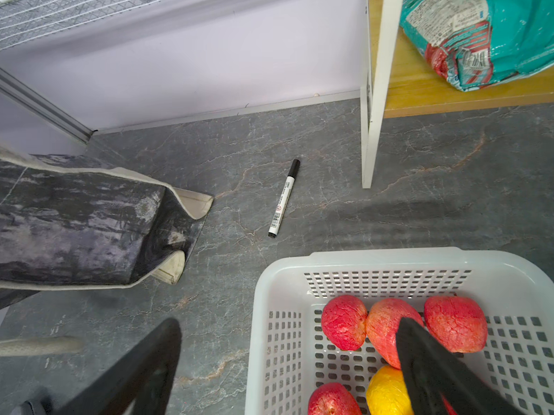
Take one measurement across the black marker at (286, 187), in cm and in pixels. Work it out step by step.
Real size ≈ 13.6 cm
Edge pixels: (271, 237), (296, 159)
Size in the image = sqrt((296 - 271)^2 + (237 - 159)^2) = 82 px
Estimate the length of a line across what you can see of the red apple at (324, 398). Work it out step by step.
Real size ≈ 4.6 cm
Edge pixels: (309, 398), (354, 398)
Size in the image = 354 - 309 = 45 px
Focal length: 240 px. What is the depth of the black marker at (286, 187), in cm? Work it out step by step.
Depth = focal length * real size / size in the image = 240 * 13.6 / 82 = 39.8 cm
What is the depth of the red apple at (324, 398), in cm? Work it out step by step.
Depth = focal length * real size / size in the image = 240 * 4.6 / 45 = 24.5 cm
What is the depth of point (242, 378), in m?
0.32
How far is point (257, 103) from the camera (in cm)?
53.3
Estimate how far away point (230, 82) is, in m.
0.49
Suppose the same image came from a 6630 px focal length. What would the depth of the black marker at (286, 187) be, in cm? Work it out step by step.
Depth = focal length * real size / size in the image = 6630 * 13.6 / 82 = 1099.6 cm
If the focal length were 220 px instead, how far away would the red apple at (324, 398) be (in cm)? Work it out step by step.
Depth = focal length * real size / size in the image = 220 * 4.6 / 45 = 22.5 cm
